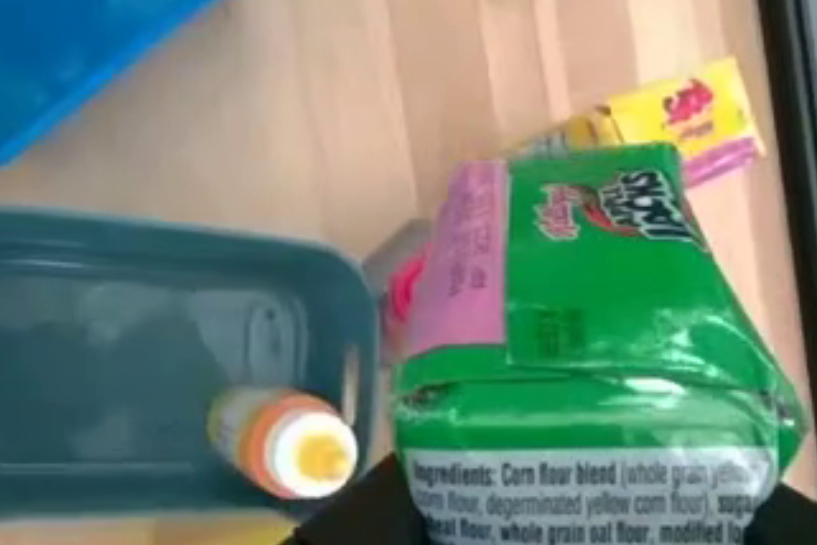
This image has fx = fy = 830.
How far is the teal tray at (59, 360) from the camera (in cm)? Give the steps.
Real span ~ 10.7 cm
Edges: (127, 220), (127, 513)
Apparent span = 513 - 220 = 293 px
Distance from the camera = focal length * real span / apparent span = 830 * 10.7 / 293 = 30.3 cm
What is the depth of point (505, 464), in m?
0.080
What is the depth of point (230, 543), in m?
0.347
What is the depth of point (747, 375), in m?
0.082
